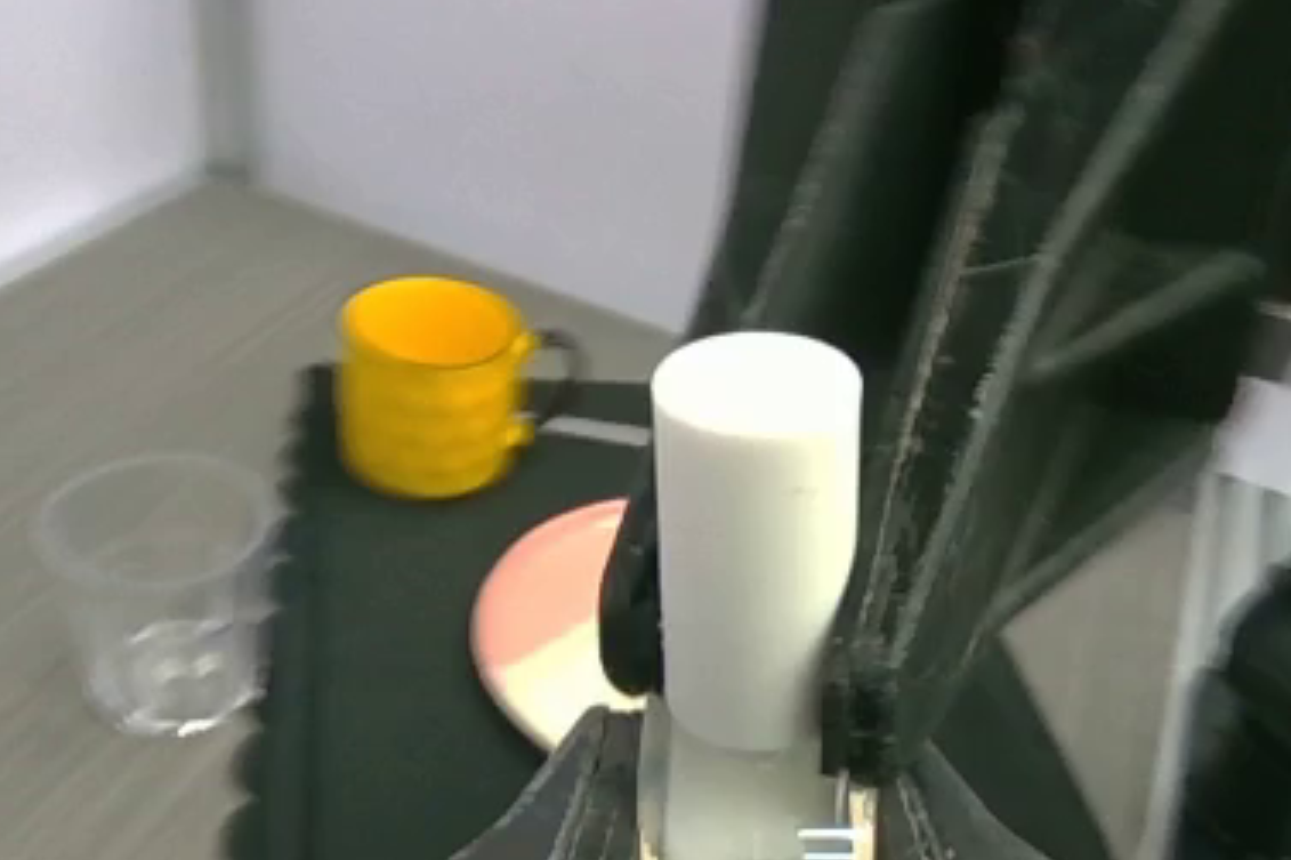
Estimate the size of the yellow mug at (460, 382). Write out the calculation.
Real size ≈ 11.0 cm
Opposite edges: (460, 282), (460, 495)
Apparent size = 495 - 282 = 213 px
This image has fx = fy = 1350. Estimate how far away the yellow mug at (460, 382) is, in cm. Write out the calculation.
Distance from the camera = focal length * real size / apparent size = 1350 * 11.0 / 213 = 69.7 cm
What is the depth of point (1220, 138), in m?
0.135
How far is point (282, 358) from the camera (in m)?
0.781
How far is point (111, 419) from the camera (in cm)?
70.5
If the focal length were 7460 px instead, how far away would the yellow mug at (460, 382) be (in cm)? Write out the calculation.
Distance from the camera = focal length * real size / apparent size = 7460 * 11.0 / 213 = 385.3 cm
